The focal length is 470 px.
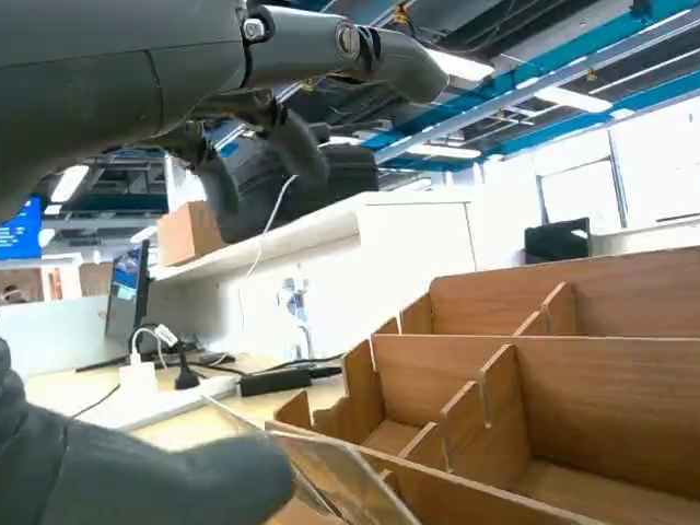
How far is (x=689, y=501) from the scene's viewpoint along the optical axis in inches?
6.11

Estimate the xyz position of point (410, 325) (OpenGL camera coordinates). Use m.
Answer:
(0.038, -0.040, -0.297)

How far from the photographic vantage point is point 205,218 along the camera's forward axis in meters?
0.948

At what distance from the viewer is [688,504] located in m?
0.154

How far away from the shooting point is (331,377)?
2.306 ft

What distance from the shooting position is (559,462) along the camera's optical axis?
0.193m

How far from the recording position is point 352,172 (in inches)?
28.79

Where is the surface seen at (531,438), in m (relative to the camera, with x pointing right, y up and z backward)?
(0.077, -0.075, -0.201)

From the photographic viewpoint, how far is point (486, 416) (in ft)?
0.613

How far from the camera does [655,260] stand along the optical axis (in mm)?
197

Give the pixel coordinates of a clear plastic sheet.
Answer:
(336,481)
